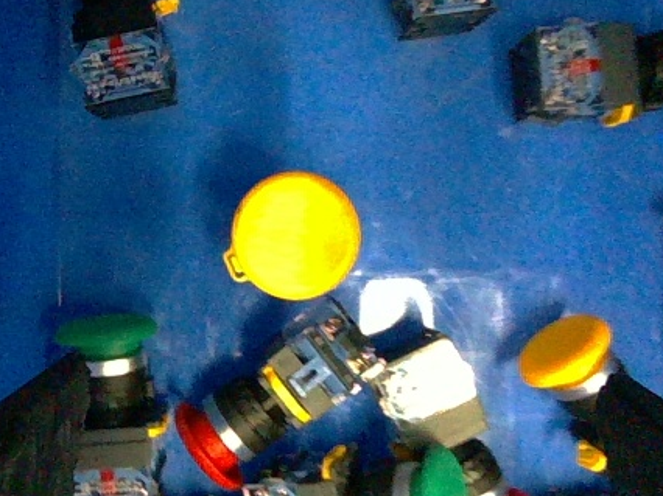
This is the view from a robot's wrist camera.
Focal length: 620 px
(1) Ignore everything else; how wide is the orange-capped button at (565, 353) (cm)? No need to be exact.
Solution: roughly 4 cm
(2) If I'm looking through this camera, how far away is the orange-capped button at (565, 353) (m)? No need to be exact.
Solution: roughly 0.23 m
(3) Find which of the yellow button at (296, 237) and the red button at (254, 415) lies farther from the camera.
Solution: the red button
